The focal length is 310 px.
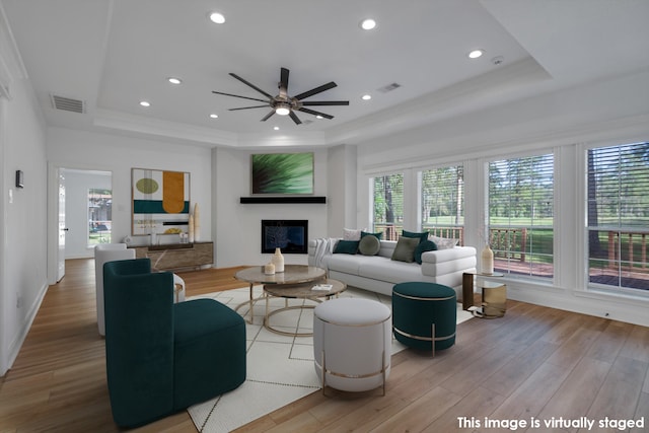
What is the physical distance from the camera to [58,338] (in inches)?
119

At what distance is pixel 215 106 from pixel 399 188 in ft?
11.6

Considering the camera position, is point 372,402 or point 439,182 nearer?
point 372,402

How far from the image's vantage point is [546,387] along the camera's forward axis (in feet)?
7.05

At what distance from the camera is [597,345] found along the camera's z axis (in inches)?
112

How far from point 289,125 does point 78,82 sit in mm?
3384

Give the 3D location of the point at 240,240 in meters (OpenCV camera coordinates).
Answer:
(-1.89, 0.55, 7.12)

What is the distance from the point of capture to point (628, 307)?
3.44m

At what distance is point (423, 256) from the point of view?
3920 mm

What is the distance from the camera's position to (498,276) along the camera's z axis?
3.91 metres

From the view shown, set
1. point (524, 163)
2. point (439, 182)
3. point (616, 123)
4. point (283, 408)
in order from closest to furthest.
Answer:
point (283, 408) → point (616, 123) → point (524, 163) → point (439, 182)

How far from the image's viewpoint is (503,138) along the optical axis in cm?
445

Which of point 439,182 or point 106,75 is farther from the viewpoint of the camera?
point 439,182

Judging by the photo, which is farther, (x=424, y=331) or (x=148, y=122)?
(x=148, y=122)

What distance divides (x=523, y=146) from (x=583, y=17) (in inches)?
79.1

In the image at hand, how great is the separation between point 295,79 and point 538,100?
125 inches

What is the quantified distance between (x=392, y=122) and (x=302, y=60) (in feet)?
7.29

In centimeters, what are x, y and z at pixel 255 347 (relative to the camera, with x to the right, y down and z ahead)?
(-62, 117, 281)

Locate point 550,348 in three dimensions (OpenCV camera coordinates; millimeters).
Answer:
(1994, 1165, 2783)

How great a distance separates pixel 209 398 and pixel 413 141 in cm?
497

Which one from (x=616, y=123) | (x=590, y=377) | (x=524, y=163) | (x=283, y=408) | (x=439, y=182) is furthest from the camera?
(x=439, y=182)

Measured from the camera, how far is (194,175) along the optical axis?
686cm

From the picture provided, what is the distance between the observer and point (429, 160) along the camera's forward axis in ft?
17.6
